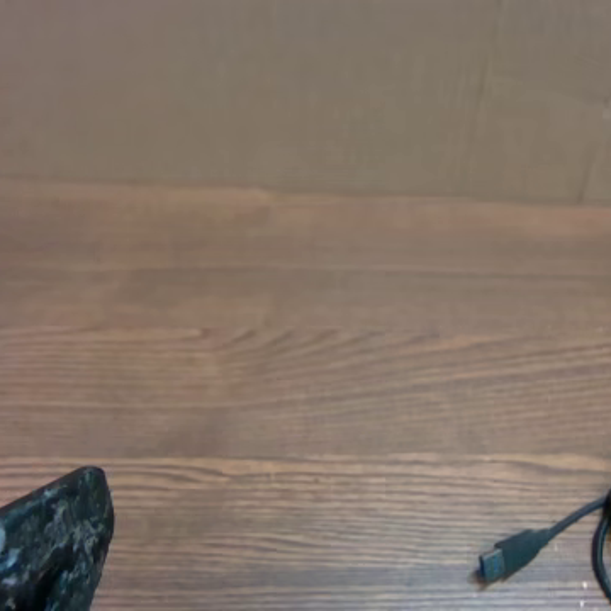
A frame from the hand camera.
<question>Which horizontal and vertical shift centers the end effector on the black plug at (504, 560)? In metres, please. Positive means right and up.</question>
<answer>[+0.062, -0.172]</answer>
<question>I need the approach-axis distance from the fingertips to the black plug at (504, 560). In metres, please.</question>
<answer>0.127</answer>
